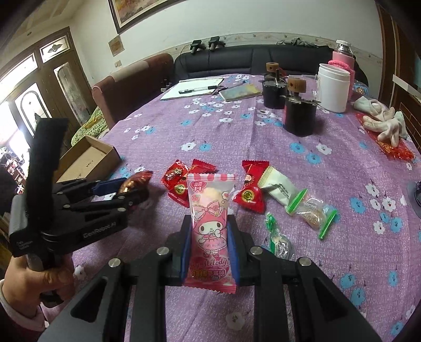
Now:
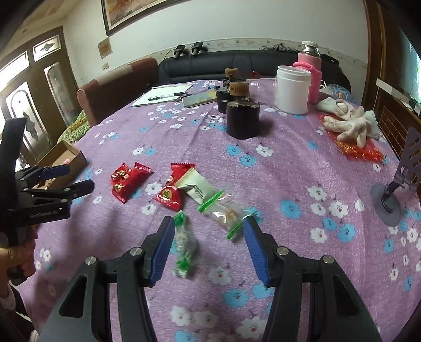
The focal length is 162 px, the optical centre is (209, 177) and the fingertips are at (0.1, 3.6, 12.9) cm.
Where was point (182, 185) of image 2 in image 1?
[265, 184]
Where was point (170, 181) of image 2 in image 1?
[249, 181]
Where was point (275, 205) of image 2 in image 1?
[346, 202]
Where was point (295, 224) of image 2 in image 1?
[362, 219]
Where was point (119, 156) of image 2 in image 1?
[162, 152]
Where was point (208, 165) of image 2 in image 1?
[277, 163]
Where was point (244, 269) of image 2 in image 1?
[333, 264]
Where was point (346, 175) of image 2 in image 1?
[390, 173]
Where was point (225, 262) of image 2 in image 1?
[317, 260]
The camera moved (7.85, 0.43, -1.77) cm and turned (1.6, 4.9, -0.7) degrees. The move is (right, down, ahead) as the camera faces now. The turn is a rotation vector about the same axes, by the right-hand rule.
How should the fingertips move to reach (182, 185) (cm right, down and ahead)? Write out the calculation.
In image 1: (265, 184)
Lens distortion: small
With the camera's turn undone = (265, 184) rotated by (-1.6, -4.9, 0.7) degrees = (250, 189)
Disparity in x = 250 - 182 = 68 px
Pixels from centre = 250 - 209 = 41 px
Depth = (focal length * move right - pixels from centre * move ahead) / disparity = (162 * 7.85 - 41 * (-1.77)) / 68 = (1271.7 - (-72.57)) / 68 = 1344.27 / 68 = 19.8 cm
Right of the camera = (x - centre x) * depth / focal length = (182 - 209) * 19.8 / 162 = -3.3 cm
Down from the camera = (y - centre y) * depth / focal length = (185 - 177) * 19.8 / 162 = 1.0 cm
Offset = (right, down, depth) - fingertips = (-3.3, 1.0, 19.8) - (0.1, 3.6, 12.9) = (-3.4, -2.6, 6.9) cm
Between the fingers? no
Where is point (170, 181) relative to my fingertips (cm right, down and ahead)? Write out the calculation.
In image 1: (249, 181)
Lens distortion: small
With the camera's turn undone = (249, 181) rotated by (-1.6, -4.9, 0.7) degrees = (235, 186)
Disparity in x = 235 - 170 = 65 px
Pixels from centre = 235 - 209 = 26 px
Depth = (focal length * move right - pixels from centre * move ahead) / disparity = (162 * 7.85 - 26 * (-1.77)) / 65 = (1271.7 - (-46.02)) / 65 = 1317.72 / 65 = 20.3 cm
Right of the camera ≈ -5.0 cm
Down from the camera ≈ 0.6 cm
Offset = (right, down, depth) - fingertips = (-5.0, 0.6, 20.3) - (0.1, 3.6, 12.9) = (-5.1, -3.0, 7.4) cm
Between the fingers? no
